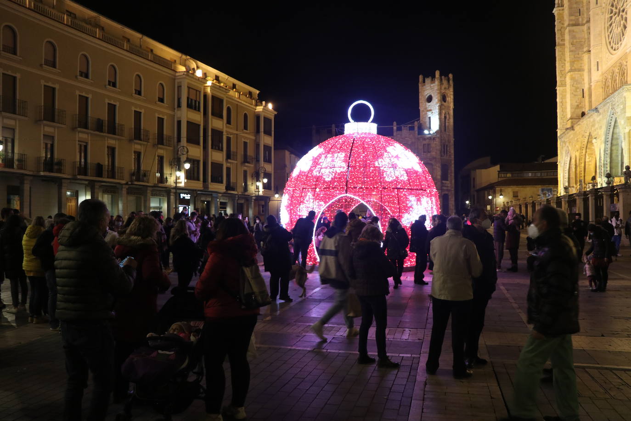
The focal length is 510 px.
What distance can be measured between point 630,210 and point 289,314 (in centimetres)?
2025

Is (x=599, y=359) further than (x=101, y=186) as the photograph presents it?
No

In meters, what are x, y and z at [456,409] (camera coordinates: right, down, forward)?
(1.17, 1.65, 4.19)

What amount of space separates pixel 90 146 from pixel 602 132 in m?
32.4

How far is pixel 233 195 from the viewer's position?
42062 millimetres

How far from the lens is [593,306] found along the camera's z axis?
8.87 meters

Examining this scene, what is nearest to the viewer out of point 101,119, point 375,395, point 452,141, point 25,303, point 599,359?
point 375,395

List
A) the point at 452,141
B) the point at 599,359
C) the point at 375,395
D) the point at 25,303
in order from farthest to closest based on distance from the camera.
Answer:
the point at 452,141 > the point at 25,303 > the point at 599,359 > the point at 375,395

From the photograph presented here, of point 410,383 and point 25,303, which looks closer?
point 410,383

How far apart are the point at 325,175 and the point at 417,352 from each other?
9161 millimetres

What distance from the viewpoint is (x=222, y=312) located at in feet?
12.6

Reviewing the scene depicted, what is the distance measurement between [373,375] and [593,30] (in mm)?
39950

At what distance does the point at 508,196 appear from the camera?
7131 centimetres

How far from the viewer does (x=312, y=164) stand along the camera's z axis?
15.0 m

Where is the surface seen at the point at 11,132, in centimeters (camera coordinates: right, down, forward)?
(-1486, -381, 2477)

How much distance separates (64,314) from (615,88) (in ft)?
125

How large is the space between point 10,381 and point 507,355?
5239 millimetres

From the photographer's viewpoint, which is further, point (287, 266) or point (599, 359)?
point (287, 266)

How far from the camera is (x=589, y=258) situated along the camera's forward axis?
1082 cm

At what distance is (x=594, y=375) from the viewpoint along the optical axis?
506cm

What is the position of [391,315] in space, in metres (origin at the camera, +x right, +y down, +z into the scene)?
(1.22, 1.69, 8.12)

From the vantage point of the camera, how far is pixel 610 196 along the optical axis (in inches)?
972

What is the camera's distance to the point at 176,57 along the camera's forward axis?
123ft
